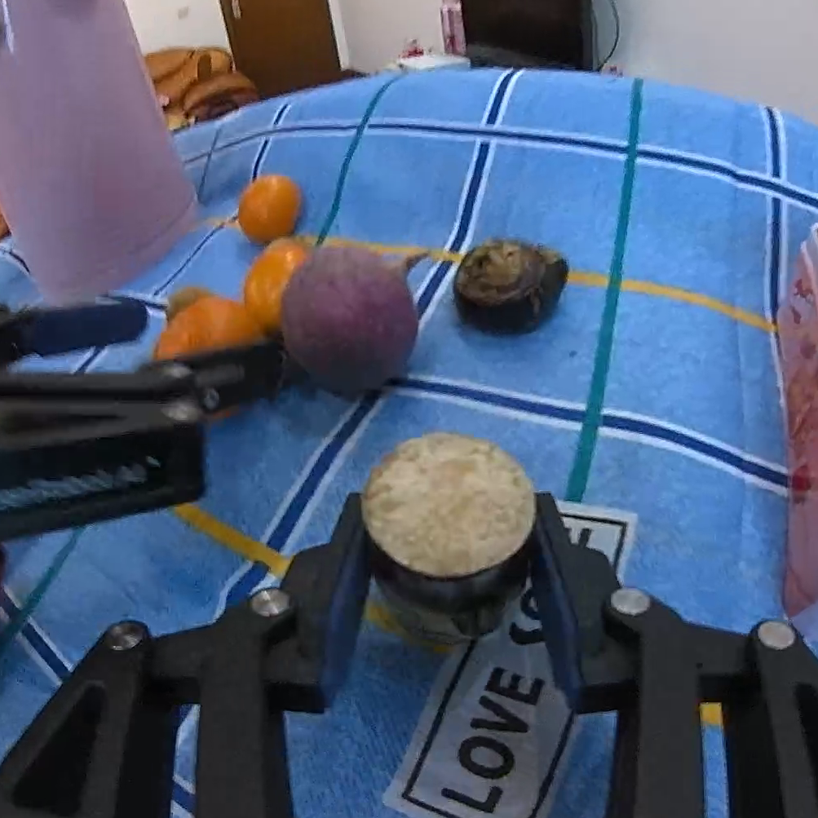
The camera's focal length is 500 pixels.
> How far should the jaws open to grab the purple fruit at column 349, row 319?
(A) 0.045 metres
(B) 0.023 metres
A
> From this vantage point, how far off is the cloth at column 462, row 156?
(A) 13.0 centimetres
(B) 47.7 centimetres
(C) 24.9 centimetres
C
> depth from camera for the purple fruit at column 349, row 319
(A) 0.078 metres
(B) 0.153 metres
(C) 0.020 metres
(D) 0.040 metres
B
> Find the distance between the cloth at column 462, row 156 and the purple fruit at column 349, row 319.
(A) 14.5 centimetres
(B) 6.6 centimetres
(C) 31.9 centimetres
A
